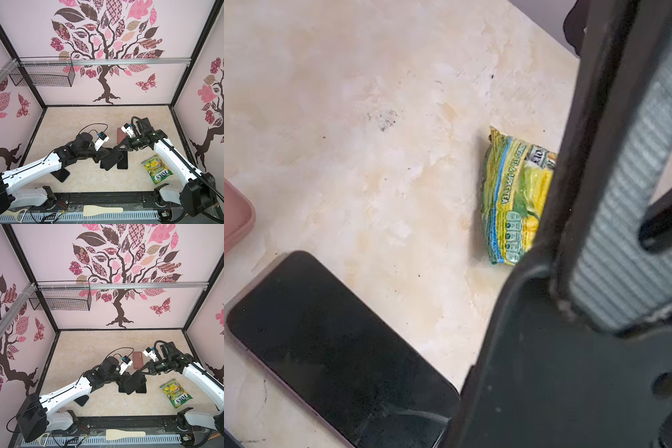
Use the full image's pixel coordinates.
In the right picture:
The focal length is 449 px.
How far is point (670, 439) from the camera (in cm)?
10.6
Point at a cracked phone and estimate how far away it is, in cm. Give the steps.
Position in the image: (341, 368)
Edge pixels: (309, 408), (386, 324)
Size in the image = sqrt((386 - 309)^2 + (408 - 324)^2) = 114 px
Physical size: about 6.9 cm
Distance from the camera = focal length * physical size / size in the image = 449 * 6.9 / 114 = 27.2 cm
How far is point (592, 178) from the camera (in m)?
0.08
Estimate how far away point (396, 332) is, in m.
0.30
